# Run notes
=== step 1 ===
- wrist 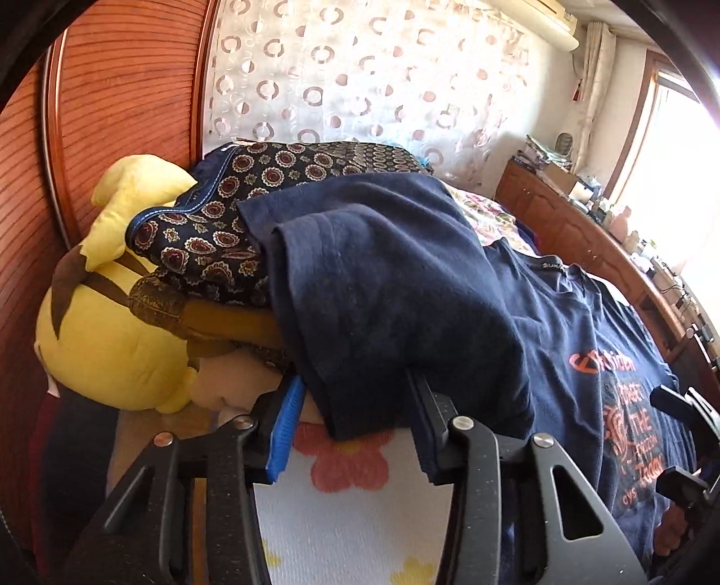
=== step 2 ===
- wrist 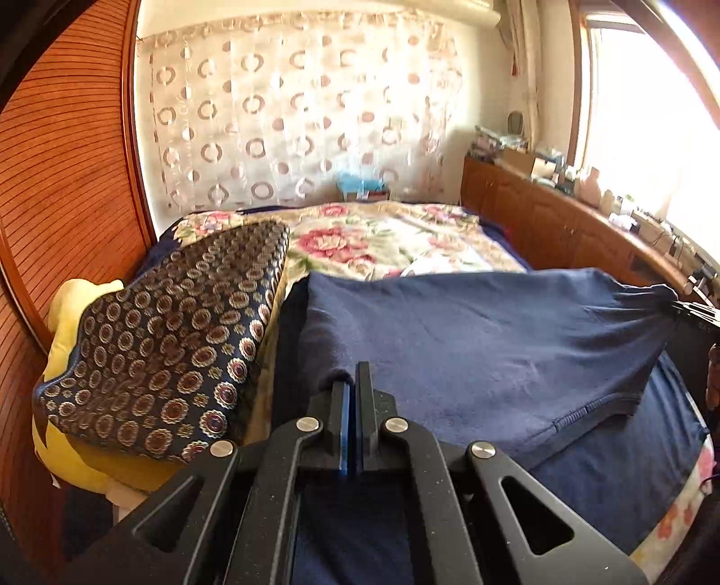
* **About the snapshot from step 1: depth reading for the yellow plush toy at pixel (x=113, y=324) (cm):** 20.8
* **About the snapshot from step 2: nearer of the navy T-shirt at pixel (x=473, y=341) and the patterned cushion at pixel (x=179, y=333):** patterned cushion
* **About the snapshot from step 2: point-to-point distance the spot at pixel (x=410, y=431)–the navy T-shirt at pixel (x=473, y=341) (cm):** 15.2
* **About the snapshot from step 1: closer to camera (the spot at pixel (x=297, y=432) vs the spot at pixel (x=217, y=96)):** spot at pixel (x=297, y=432)
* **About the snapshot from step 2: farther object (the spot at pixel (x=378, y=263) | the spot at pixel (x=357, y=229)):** spot at pixel (x=357, y=229)
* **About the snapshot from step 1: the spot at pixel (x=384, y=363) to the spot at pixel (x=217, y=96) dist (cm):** 204.2
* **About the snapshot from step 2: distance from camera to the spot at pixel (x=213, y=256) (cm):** 25.4
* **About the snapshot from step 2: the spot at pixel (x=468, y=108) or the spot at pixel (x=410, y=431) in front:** spot at pixel (x=410, y=431)
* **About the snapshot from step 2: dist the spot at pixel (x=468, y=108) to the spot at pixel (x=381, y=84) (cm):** 69.3
